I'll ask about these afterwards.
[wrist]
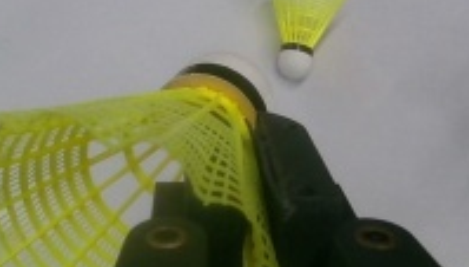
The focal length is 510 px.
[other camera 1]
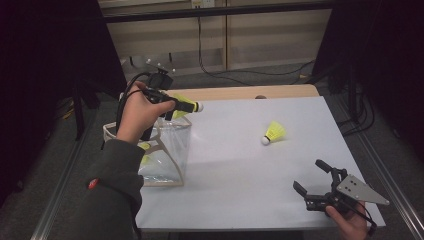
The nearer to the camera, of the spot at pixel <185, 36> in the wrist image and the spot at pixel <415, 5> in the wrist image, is the spot at pixel <185, 36> in the wrist image.
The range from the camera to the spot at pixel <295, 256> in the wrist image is 0.077 metres.
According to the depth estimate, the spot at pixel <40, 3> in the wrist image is 0.368 metres from the camera.
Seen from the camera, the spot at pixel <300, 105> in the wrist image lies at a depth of 0.412 metres.
